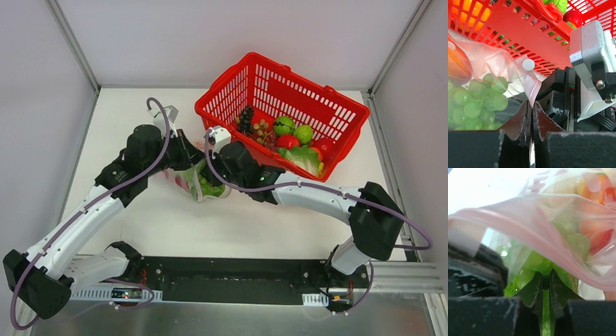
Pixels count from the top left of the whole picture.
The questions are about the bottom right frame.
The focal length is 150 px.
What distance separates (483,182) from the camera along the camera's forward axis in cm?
41.3

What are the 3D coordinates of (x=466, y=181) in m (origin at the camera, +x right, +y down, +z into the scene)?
(-0.184, -0.197, 0.438)

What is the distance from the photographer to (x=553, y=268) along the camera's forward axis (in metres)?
0.130

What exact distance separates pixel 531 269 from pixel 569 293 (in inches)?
2.25

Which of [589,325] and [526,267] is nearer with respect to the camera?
[589,325]

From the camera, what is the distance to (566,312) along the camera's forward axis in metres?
0.033

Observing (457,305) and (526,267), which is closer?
(457,305)

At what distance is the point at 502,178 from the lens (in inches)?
15.37

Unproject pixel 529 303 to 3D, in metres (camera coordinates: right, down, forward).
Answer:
(-0.001, 0.023, 0.069)

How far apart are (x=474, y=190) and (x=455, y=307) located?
0.448 metres

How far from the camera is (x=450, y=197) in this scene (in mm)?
449

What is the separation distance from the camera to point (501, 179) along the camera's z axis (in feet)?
1.284

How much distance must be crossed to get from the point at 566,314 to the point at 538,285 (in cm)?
6.3

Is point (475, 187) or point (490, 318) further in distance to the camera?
point (475, 187)

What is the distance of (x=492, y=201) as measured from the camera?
1.275 ft

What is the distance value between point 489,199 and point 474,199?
4.9cm

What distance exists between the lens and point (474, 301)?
3.3cm
